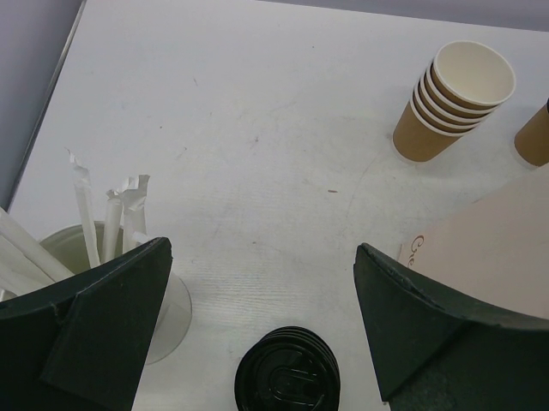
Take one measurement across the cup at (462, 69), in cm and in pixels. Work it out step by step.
Actual size: about 8.4 cm
Edge pixels: (437, 54), (508, 97)
Size in the image = sqrt((508 - 437)^2 + (97 - 54)^2) = 83 px
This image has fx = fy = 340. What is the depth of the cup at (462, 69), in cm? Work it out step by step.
Depth = focal length * actual size / size in the image = 340 * 8.4 / 83 = 34.4 cm
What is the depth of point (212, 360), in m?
0.352
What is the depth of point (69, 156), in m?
0.428
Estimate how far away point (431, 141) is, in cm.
40.5
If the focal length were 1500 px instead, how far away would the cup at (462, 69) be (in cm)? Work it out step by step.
Depth = focal length * actual size / size in the image = 1500 * 8.4 / 83 = 151.8 cm
